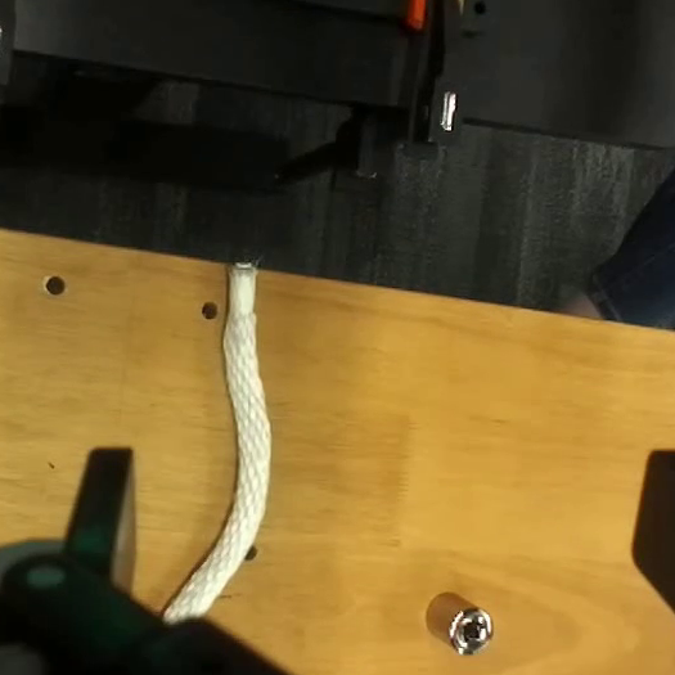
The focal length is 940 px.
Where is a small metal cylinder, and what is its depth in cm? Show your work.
Location: (460, 624)
Edge pixels: (429, 604), (486, 642)
Size in pixels = √((486 − 429)² + (642 − 604)²) = 69 px
Real size ≈ 3.6 cm
Distance = focal length × real size / size in pixels = 940 × 3.6 / 69 = 49.0 cm
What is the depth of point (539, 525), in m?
0.545
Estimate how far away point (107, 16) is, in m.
0.486
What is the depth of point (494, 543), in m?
0.538
